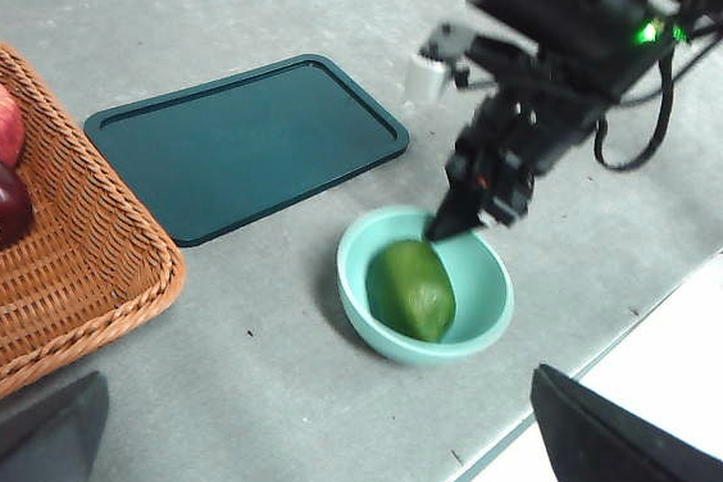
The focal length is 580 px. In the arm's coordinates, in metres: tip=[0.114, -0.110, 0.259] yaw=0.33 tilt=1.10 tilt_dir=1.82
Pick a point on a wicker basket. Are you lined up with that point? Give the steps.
Wicker basket: pixel (71, 258)
Spot straight below the gripper: below the picture
Offset right in the picture ≈ -0.142 m
Offset up in the picture ≈ 0.204 m
Picture right, in the arm's axes = (cos(yaw), sin(yaw)) = (cos(0.33), sin(0.33)) = (0.946, 0.324)
Picture up, in the arm's axes = (-sin(yaw), cos(yaw)) = (-0.324, 0.946)
Move = offset right × picture right + offset up × picture up = -0.142 × (0.946, 0.324) + 0.204 × (-0.324, 0.946) = (-0.200, 0.147) m
Goal = tip + move = (0.114, -0.110) + (-0.200, 0.147) = (-0.086, 0.037) m
Length of the move = √((-0.200)² + 0.147²) = 0.248 m
Lined up (within 0.02 m)? 0.248 ≥ 0.02, so no
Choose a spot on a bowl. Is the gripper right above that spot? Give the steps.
Bowl: pixel (351, 274)
Spot straight below the gripper: below the picture
Offset right in the picture ≈ 0.052 m
Offset up in the picture ≈ 0.199 m
Picture right, in the arm's axes = (cos(yaw), sin(yaw)) = (cos(0.33), sin(0.33)) = (0.946, 0.324)
Picture up, in the arm's axes = (-sin(yaw), cos(yaw)) = (-0.324, 0.946)
Move = offset right × picture right + offset up × picture up = 0.052 × (0.946, 0.324) + 0.199 × (-0.324, 0.946) = (-0.015, 0.205) m
Goal = tip + move = (0.114, -0.110) + (-0.015, 0.205) = (0.099, 0.095) m
Length of the move = √((-0.015)² + 0.205²) = 0.206 m
Lined up (within 0.02 m)? 0.206 ≥ 0.02, so no
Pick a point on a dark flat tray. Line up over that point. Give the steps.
Dark flat tray: pixel (242, 142)
Spot straight below the gripper: below the picture
Offset right in the picture ≈ -0.037 m
Offset up in the picture ≈ 0.355 m
Picture right, in the arm's axes = (cos(yaw), sin(yaw)) = (cos(0.33), sin(0.33)) = (0.946, 0.324)
Picture up, in the arm's axes = (-sin(yaw), cos(yaw)) = (-0.324, 0.946)
Move = offset right × picture right + offset up × picture up = -0.037 × (0.946, 0.324) + 0.355 × (-0.324, 0.946) = (-0.150, 0.324) m
Goal = tip + move = (0.114, -0.110) + (-0.150, 0.324) = (-0.036, 0.214) m
Length of the move = √((-0.150)² + 0.324²) = 0.357 m
Lined up already (within 0.02 m)? 0.357 ≥ 0.02, so no
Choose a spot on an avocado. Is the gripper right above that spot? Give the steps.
Avocado: pixel (415, 289)
Spot straight below the gripper: below the picture
Offset right in the picture ≈ 0.095 m
Offset up in the picture ≈ 0.184 m
Picture right, in the arm's axes = (cos(yaw), sin(yaw)) = (cos(0.33), sin(0.33)) = (0.946, 0.324)
Picture up, in the arm's axes = (-sin(yaw), cos(yaw)) = (-0.324, 0.946)
Move = offset right × picture right + offset up × picture up = 0.095 × (0.946, 0.324) + 0.184 × (-0.324, 0.946) = (0.030, 0.205) m
Goal = tip + move = (0.114, -0.110) + (0.030, 0.205) = (0.144, 0.095) m
Length of the move = √(0.030² + 0.205²) = 0.207 m
Lined up (within 0.02 m)? 0.207 ≥ 0.02, so no
